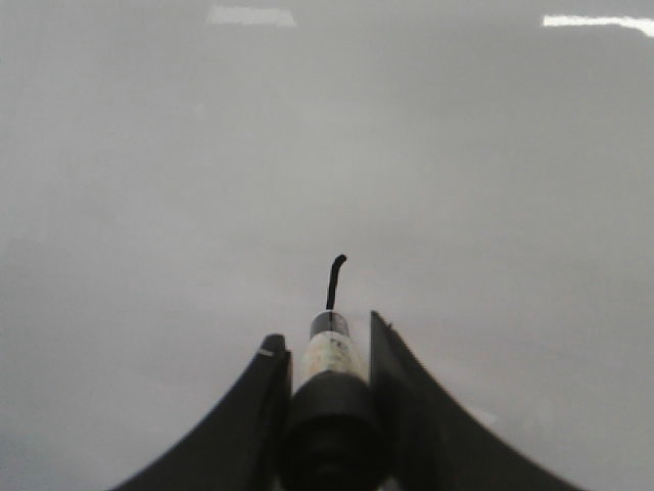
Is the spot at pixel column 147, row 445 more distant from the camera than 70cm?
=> no
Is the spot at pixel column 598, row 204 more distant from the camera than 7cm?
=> yes
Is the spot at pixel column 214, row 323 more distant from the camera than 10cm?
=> yes
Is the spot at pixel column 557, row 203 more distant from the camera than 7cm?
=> yes
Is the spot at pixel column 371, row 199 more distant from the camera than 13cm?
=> yes
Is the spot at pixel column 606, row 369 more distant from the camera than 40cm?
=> no
